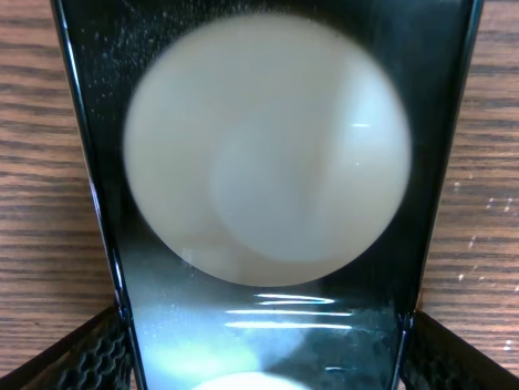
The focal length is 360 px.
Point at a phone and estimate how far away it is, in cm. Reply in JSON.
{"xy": [305, 334], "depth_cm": 9.2}
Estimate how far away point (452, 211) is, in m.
0.083
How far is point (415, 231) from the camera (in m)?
0.082
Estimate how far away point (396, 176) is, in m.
0.076
